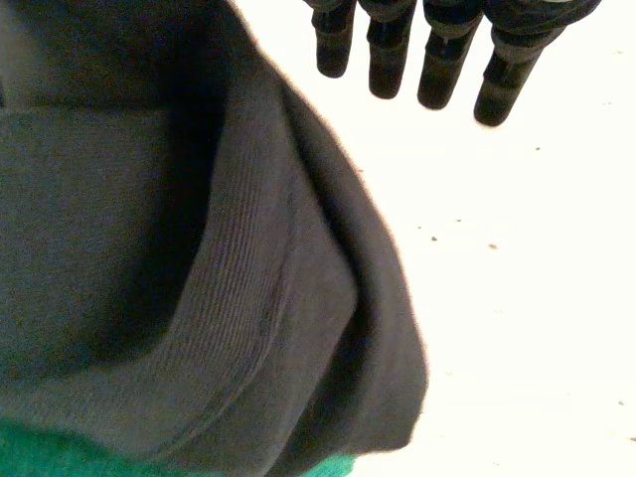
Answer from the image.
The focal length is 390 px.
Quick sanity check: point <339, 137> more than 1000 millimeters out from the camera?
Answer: No
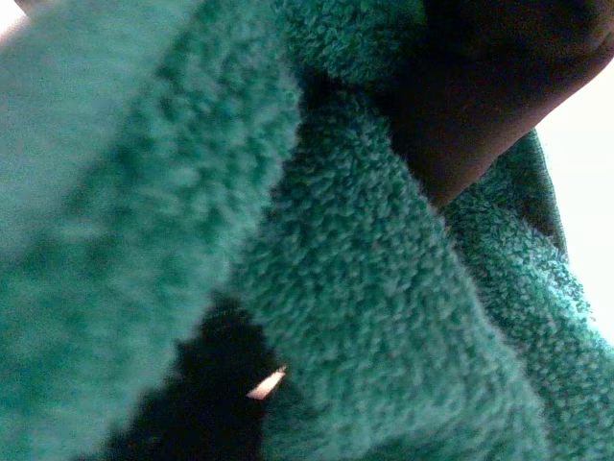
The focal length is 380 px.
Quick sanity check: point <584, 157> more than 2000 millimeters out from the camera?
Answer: No
